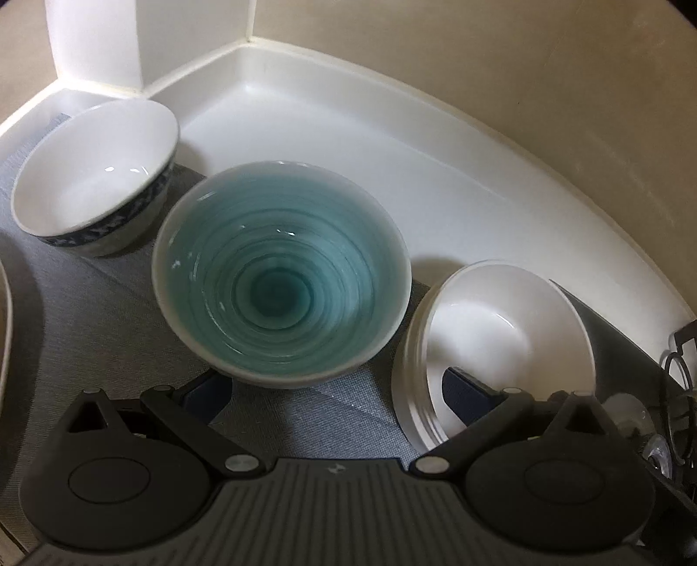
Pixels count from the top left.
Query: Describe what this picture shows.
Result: A black two-fingered gripper is over a grey cloth on a white counter, with a teal bowl, a white bowl with a dark blue patterned band and some stacked white dishes in front of it.
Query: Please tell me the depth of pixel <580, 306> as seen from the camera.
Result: Roughly 25.6 centimeters.
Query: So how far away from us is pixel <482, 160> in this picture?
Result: Roughly 27.6 centimeters.
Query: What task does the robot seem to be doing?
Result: Probably picking up or arranging dishes
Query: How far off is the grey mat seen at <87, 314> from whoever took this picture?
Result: Roughly 15.2 centimeters.
